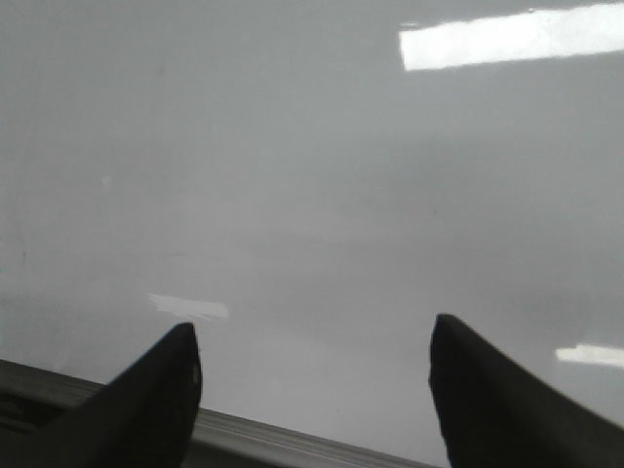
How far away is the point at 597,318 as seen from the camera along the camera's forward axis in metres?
0.239

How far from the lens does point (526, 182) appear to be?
0.249 metres

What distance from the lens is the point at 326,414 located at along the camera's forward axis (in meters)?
0.283

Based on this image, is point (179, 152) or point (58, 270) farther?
point (58, 270)

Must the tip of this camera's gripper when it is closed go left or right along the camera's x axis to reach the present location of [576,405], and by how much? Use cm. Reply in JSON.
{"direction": "right", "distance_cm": 4.2}

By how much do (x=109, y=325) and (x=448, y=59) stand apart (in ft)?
0.913

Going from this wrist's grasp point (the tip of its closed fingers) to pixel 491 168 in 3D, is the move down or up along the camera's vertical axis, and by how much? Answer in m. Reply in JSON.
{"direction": "up", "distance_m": 0.061}

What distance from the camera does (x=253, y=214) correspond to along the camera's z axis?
0.301 meters

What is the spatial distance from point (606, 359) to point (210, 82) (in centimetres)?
27.8

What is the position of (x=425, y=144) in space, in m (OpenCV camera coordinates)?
(0.061, -0.044, 0.266)

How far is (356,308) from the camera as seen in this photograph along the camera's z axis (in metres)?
0.278

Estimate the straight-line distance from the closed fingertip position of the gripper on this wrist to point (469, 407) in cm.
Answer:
3.8

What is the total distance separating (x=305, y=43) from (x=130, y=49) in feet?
0.435

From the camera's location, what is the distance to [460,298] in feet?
0.852

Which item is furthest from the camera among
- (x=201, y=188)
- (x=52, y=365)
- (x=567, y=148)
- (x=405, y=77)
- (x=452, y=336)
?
(x=52, y=365)

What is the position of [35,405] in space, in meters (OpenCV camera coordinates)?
(-0.199, 0.129, 0.341)

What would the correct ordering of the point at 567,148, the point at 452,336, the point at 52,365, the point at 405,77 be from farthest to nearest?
the point at 52,365
the point at 405,77
the point at 567,148
the point at 452,336

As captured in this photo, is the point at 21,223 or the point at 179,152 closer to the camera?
the point at 179,152

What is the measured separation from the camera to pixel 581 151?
0.241 meters

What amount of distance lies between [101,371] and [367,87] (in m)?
0.259

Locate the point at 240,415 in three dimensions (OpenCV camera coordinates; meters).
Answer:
(-0.046, 0.118, 0.294)

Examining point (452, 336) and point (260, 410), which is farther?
point (260, 410)

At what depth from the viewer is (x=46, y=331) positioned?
1.153 feet

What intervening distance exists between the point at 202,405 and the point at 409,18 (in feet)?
0.870

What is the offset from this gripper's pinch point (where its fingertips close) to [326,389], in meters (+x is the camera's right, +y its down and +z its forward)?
(0.005, 0.066, 0.166)

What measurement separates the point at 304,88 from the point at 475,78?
99mm

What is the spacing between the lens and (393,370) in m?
0.271
